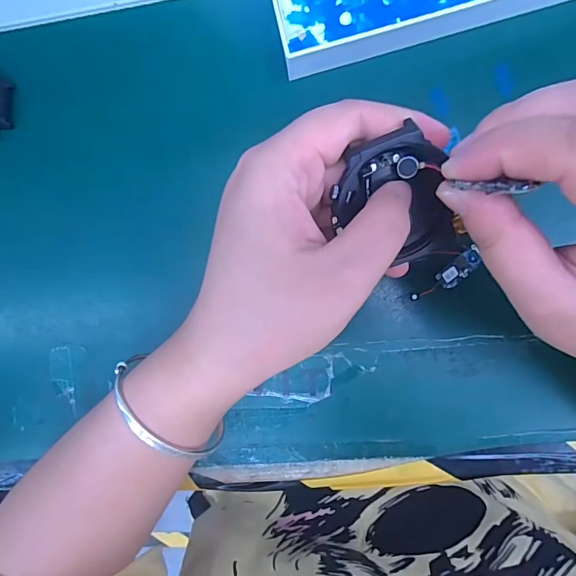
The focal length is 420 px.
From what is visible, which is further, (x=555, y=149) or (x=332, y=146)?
(x=332, y=146)

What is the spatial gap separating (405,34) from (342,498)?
11.93 inches

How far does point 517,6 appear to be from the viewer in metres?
0.26

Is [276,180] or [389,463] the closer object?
[276,180]

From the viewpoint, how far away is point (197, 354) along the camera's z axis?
0.16m

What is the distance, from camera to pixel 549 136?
0.13m

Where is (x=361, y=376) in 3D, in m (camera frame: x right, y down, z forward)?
(0.044, 0.055, 0.257)

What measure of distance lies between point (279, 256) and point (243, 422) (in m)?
0.15

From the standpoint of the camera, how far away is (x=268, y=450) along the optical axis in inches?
10.24

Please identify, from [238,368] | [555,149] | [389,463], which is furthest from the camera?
[389,463]

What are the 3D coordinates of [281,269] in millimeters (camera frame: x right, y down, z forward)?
(-3, -6, 148)

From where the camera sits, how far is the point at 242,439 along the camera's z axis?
259 millimetres

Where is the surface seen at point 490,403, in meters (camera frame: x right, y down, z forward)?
(0.118, 0.069, 0.252)

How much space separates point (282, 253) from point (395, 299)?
0.13 meters

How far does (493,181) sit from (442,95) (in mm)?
142

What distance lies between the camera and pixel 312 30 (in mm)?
262

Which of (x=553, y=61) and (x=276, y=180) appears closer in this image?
(x=276, y=180)

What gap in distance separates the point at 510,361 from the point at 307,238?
0.541 feet

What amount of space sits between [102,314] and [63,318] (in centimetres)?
2.7

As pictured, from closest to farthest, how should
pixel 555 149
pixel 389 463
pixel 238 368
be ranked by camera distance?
pixel 555 149
pixel 238 368
pixel 389 463

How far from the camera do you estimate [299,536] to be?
279mm

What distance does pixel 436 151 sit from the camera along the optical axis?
0.545 ft

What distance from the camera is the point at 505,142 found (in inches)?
5.49
